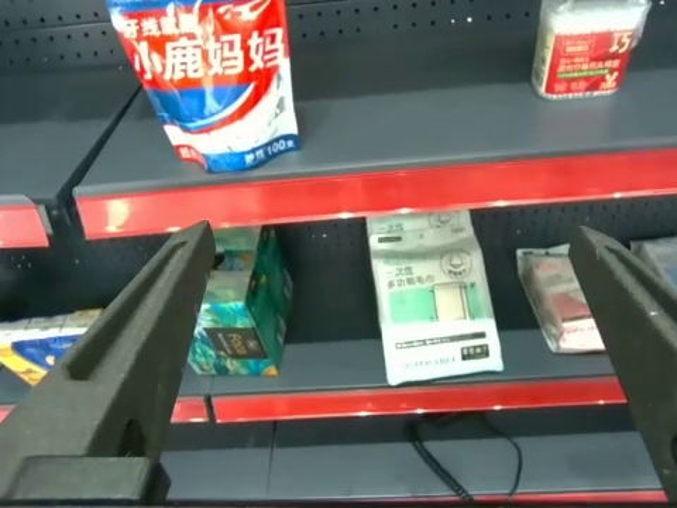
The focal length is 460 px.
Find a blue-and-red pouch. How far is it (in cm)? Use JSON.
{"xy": [210, 78], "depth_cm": 36.9}
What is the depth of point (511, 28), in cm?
58.3
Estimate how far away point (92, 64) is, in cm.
63.1
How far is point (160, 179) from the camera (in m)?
0.418
